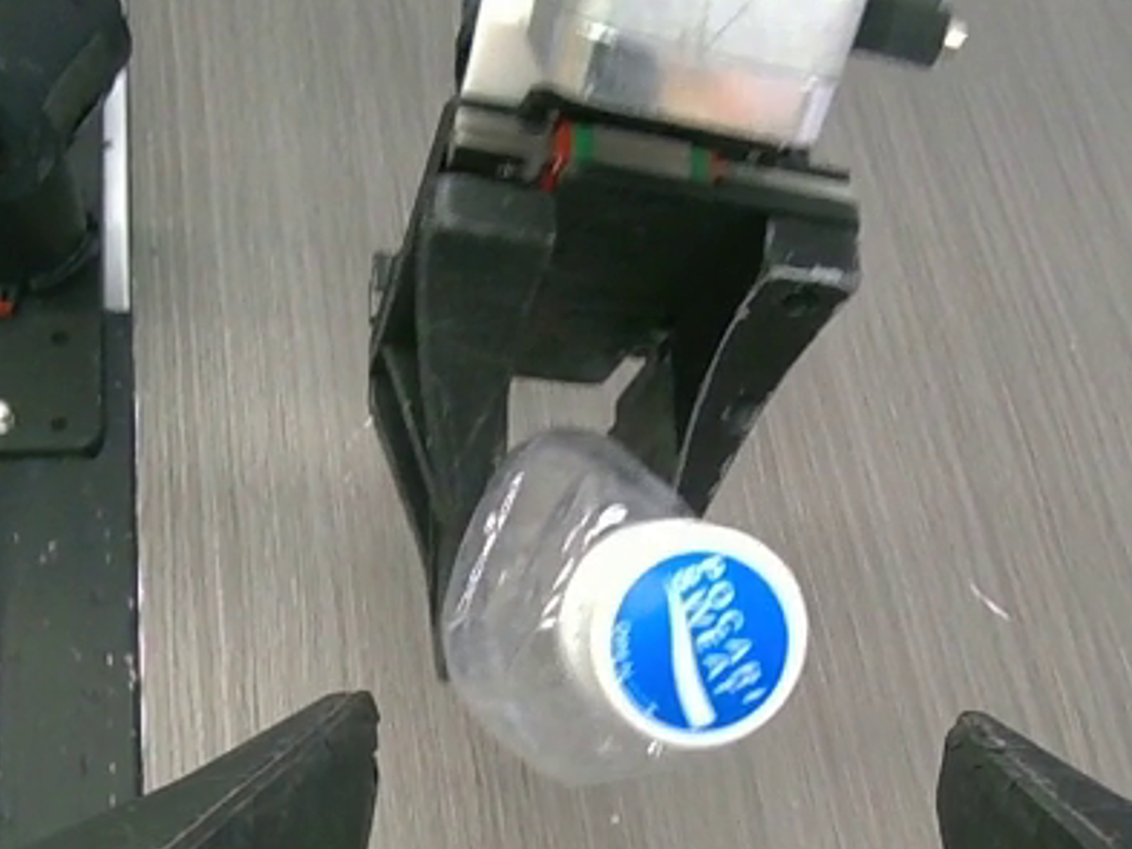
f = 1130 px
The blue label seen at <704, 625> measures 0.023 m across.
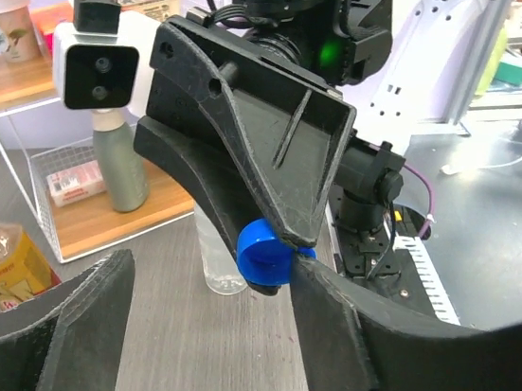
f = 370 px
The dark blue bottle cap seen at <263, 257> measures 0.021 m across.
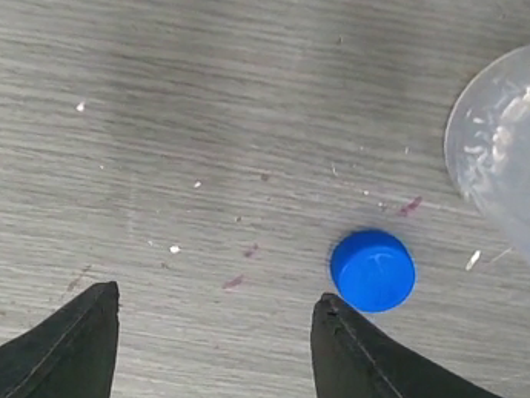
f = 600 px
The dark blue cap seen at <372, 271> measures 0.029 m across.
